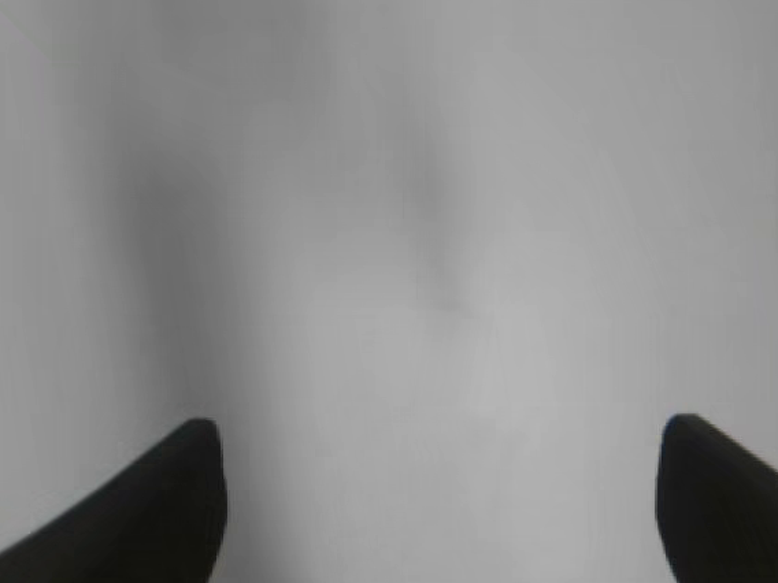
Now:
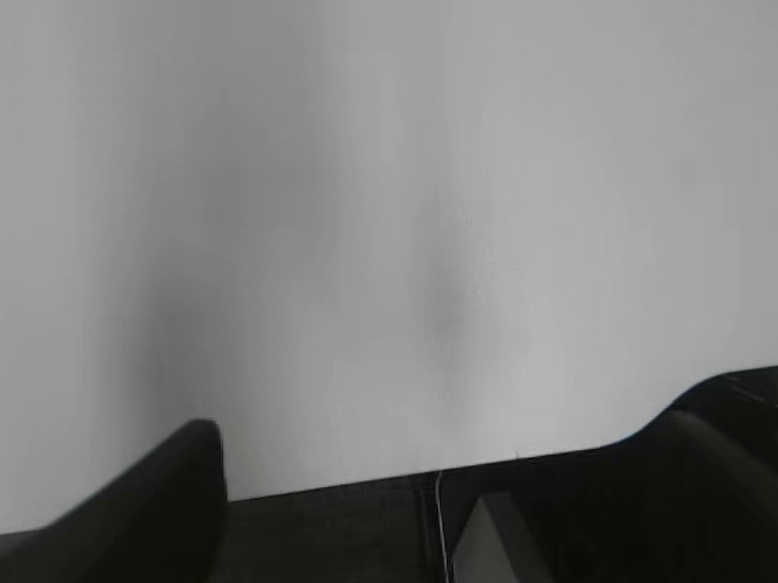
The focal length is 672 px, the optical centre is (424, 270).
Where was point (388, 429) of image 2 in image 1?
out of view
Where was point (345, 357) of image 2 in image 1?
out of view
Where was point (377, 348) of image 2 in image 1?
out of view
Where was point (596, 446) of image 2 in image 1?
out of view
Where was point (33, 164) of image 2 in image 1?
out of view
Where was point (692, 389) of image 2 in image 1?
out of view
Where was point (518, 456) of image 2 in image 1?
out of view
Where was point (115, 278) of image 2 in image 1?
out of view
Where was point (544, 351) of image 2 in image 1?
out of view
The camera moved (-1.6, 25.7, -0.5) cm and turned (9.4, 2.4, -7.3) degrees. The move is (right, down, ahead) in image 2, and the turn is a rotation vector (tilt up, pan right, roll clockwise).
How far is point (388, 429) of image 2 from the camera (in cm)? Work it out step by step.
Same point in image 1: out of view, so can't triangulate
Estimated depth ≈ 27.8 cm
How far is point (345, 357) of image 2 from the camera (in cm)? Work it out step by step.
Same point in image 1: out of view, so can't triangulate
Estimated depth ≈ 28.0 cm
